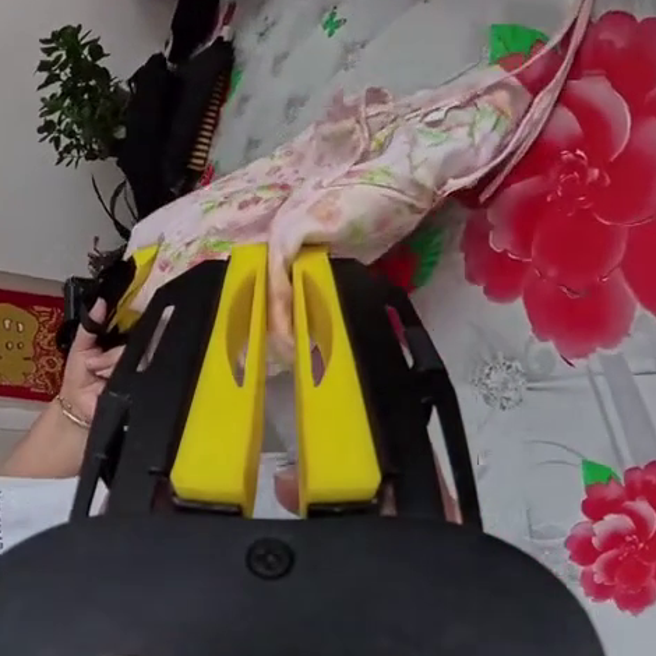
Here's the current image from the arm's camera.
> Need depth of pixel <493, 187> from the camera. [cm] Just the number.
27.0
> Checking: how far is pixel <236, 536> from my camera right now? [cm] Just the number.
5.2
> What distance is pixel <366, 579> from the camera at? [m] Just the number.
0.050
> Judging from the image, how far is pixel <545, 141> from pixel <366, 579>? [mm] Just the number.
285
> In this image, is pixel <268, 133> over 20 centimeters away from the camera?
Yes
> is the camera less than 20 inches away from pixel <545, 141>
Yes
